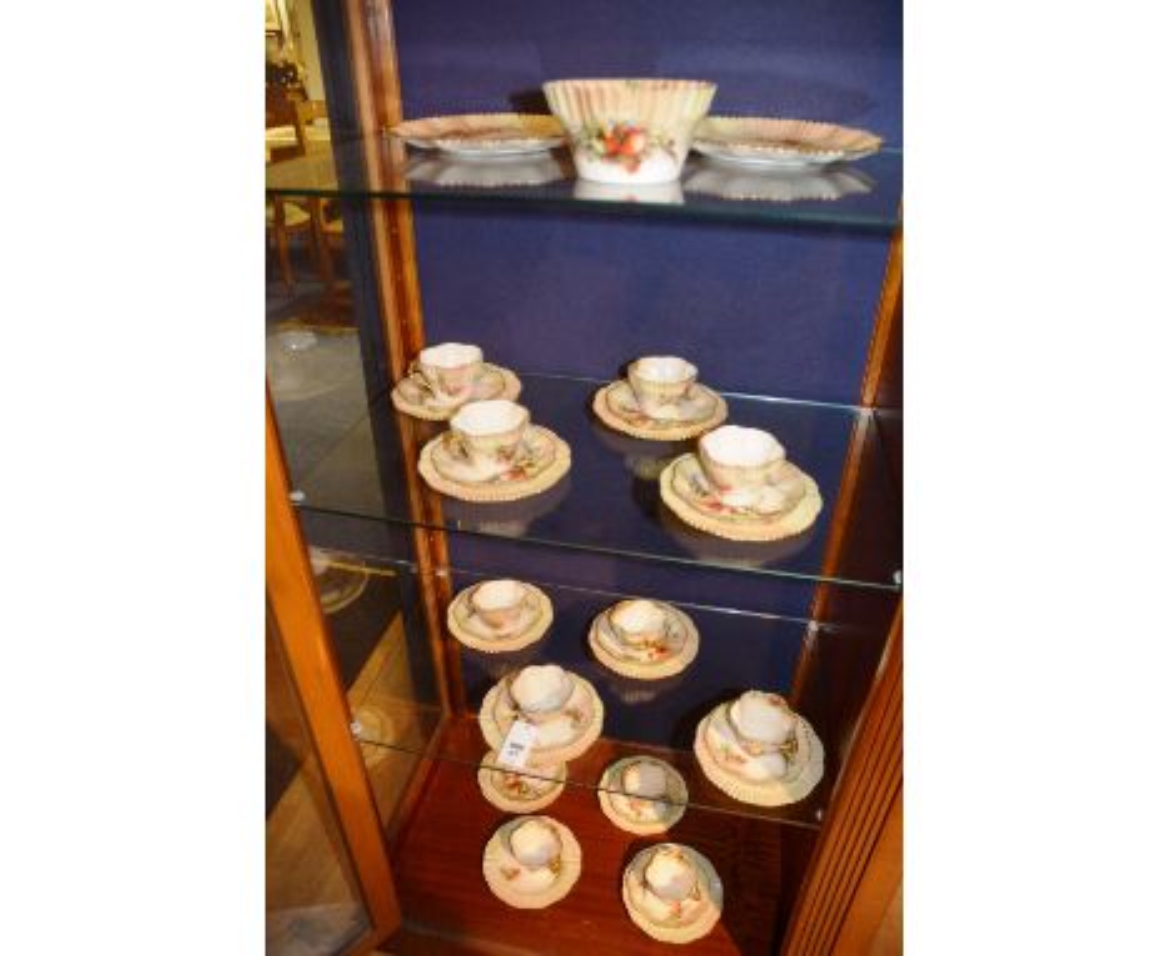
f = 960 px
(1) How wide should I open the fingers to get around the teacup located at (x=739, y=461)? (in mm) Answer in JSON.
Solution: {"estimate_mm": 96}
(2) Camera-to-cream colored porcelain located at (x=781, y=141) range? (in mm) Answer in JSON.
Solution: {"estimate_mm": 1069}
(3) Which would the camera see as farther away: the teacup located at (x=739, y=461) or the glass shelf located at (x=561, y=191)? Answer in JSON.
Solution: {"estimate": "teacup"}
(4) Which is largest, the glass shelf located at (x=561, y=191) or the cream colored porcelain located at (x=781, y=141)? Answer in JSON.
Solution: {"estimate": "glass shelf"}
